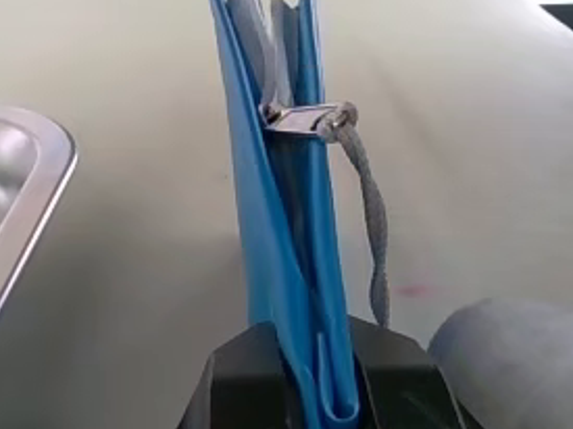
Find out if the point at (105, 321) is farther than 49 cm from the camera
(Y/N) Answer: N.
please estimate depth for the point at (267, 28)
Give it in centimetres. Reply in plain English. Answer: I'd say 13.7 cm.
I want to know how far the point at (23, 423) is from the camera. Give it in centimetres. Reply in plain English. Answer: Somewhere near 17.6 cm.
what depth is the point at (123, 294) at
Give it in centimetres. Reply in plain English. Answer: Somewhere near 21.9 cm.
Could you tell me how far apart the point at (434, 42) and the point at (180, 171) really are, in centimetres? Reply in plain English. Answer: Roughly 18.9 cm in a straight line.
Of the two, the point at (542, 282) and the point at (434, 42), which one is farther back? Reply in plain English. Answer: The farther one is the point at (434, 42).
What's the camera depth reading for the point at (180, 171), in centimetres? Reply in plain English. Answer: Depth: 28.3 cm.
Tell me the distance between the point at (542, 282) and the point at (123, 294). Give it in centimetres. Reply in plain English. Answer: Approximately 11.7 cm.
